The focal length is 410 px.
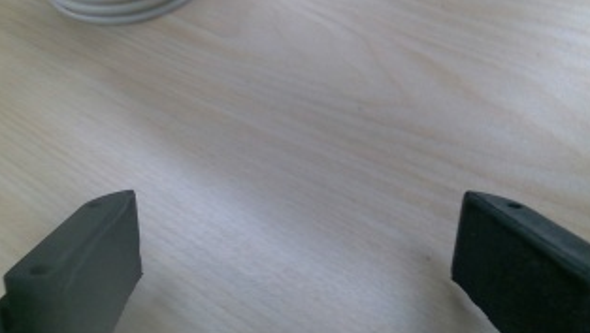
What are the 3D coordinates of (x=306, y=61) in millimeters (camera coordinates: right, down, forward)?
(4, -38, 151)

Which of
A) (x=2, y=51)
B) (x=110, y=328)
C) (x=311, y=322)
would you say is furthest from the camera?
(x=2, y=51)

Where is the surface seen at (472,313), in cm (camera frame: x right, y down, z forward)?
(4.4, 3.7, 10.5)

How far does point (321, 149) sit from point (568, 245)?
0.239ft

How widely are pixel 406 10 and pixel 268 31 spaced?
0.055 meters

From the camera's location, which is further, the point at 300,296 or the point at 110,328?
the point at 300,296

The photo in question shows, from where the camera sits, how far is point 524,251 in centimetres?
7.4

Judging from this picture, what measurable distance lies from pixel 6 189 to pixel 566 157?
0.172 metres

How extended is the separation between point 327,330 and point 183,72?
100mm

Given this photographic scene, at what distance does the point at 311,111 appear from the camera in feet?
0.454

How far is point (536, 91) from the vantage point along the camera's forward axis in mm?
147

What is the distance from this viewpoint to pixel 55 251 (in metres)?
0.063

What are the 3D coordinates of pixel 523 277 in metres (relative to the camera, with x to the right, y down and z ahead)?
(0.040, 0.020, 0.074)

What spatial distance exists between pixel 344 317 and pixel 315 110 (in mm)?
68

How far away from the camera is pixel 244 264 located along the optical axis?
10.9cm

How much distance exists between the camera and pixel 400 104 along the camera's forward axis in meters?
0.142

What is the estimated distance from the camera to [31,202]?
0.116m

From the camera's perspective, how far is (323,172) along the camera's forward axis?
0.126 metres

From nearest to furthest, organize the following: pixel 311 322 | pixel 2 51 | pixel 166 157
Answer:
1. pixel 311 322
2. pixel 166 157
3. pixel 2 51

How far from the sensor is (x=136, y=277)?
103 mm

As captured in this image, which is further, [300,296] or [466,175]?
[466,175]

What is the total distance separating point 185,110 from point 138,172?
2.8cm
